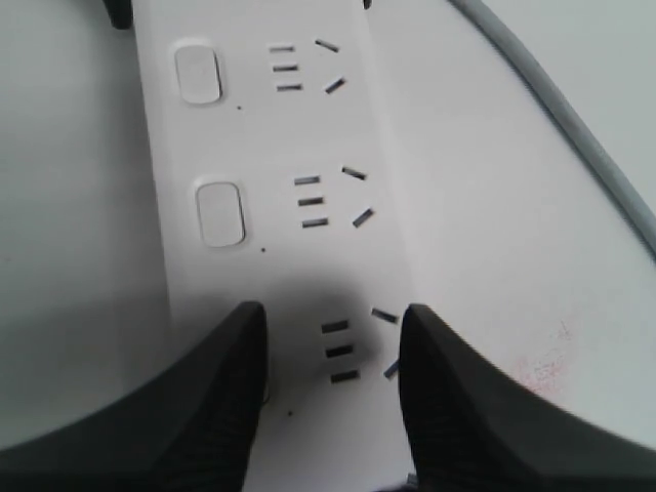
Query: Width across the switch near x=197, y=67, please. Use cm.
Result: 1.1 centimetres.
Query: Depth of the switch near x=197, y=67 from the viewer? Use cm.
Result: 14.4 centimetres.
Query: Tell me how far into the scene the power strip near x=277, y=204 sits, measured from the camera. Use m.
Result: 0.139 metres.
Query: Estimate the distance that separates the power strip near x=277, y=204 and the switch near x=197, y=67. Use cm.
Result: 4.6 centimetres.
